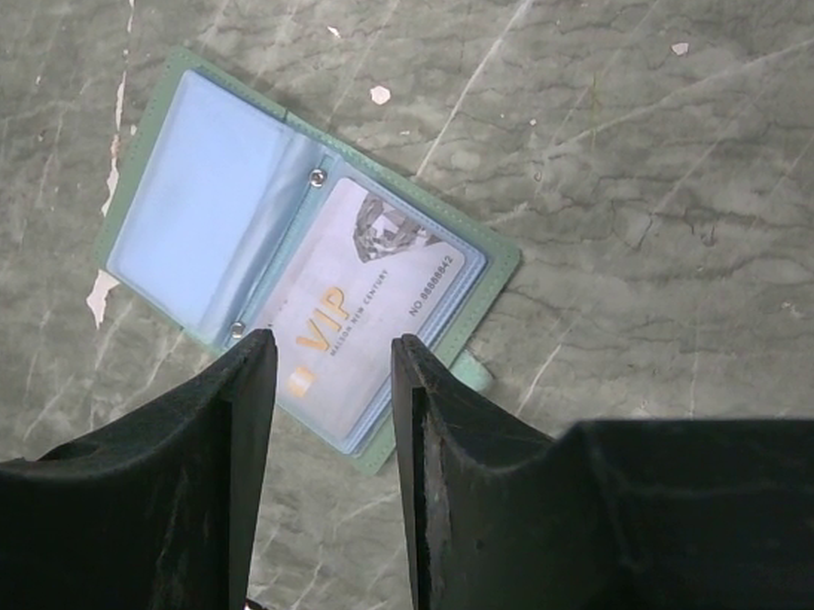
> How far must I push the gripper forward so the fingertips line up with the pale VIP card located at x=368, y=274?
0.054 metres or so.
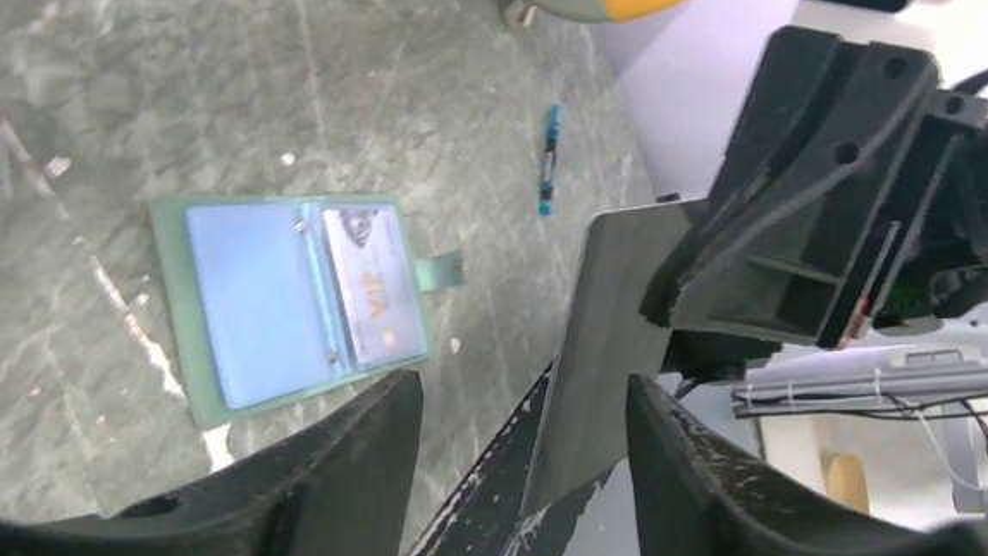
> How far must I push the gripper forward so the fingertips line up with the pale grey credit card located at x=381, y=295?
0.172 metres or so.
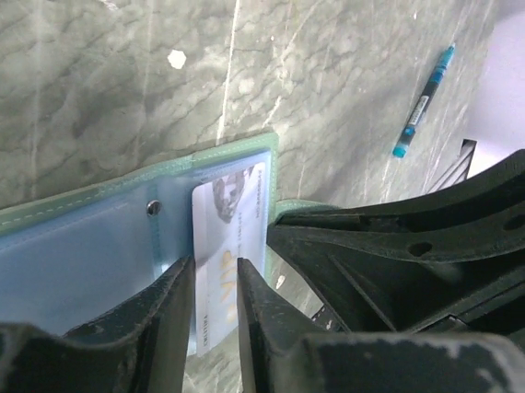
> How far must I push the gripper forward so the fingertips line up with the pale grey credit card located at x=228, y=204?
0.030 metres or so.
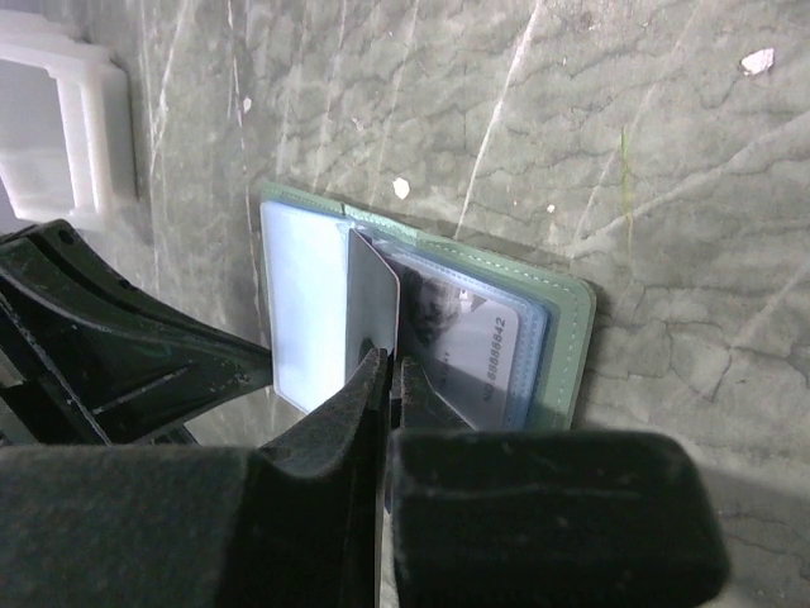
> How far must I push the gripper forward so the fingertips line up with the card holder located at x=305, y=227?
0.062 metres or so.
